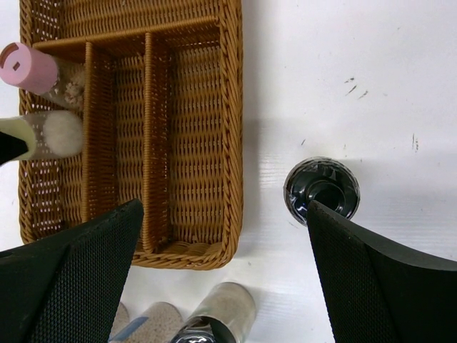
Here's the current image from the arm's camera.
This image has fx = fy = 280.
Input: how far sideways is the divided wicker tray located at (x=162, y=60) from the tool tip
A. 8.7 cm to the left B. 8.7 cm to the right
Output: A.
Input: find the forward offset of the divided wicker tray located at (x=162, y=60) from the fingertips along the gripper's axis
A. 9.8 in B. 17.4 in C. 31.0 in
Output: A.
